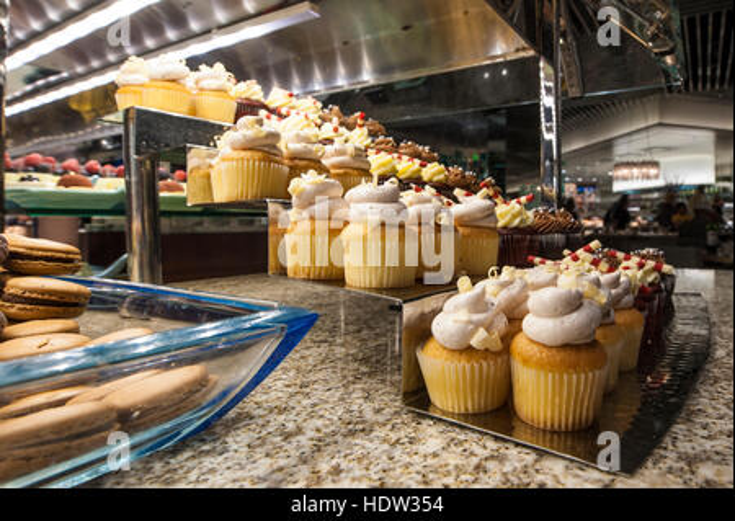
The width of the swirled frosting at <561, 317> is 0.05 m.
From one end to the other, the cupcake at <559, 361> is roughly 0.09 m.
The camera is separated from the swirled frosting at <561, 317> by 0.37 m.
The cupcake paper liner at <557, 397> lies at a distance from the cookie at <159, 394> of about 0.24 m.
